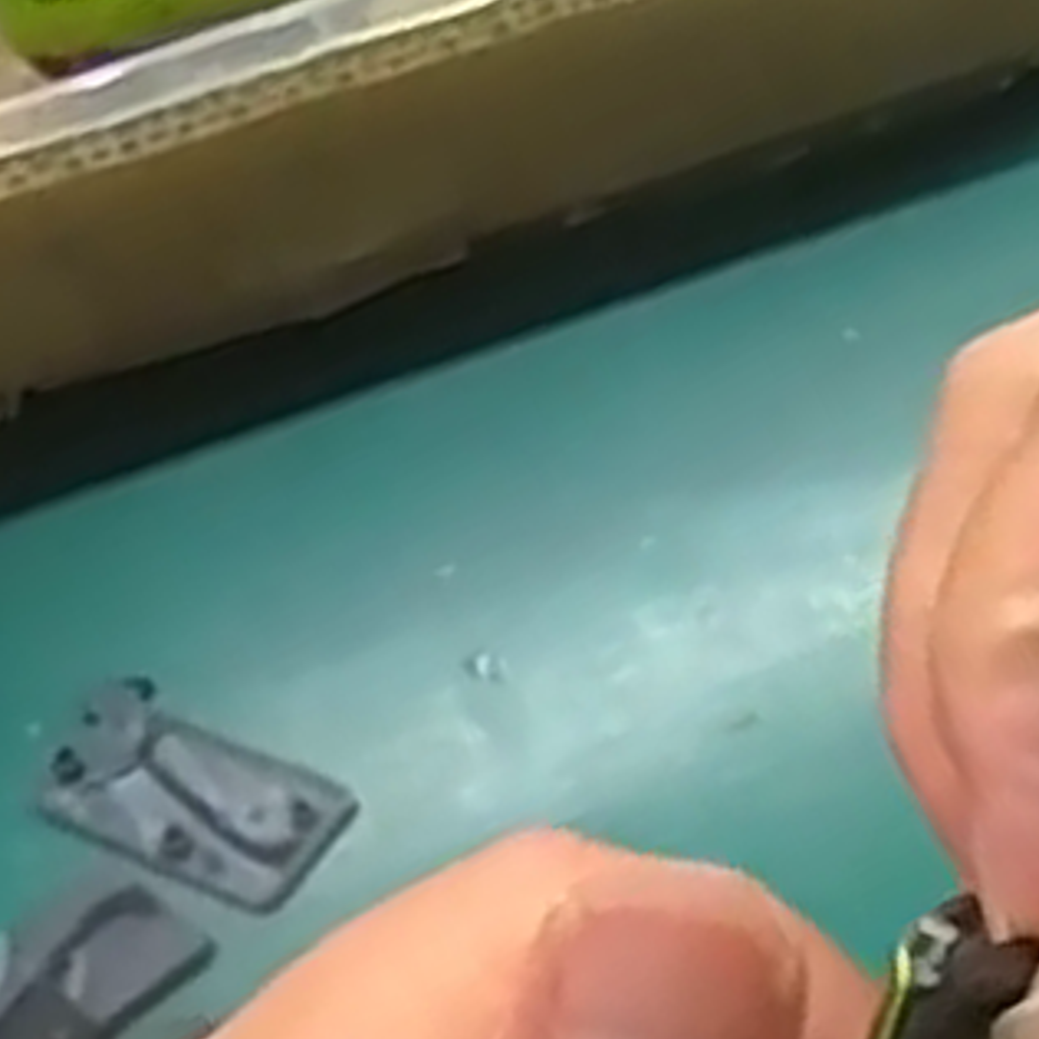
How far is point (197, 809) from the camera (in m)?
0.27
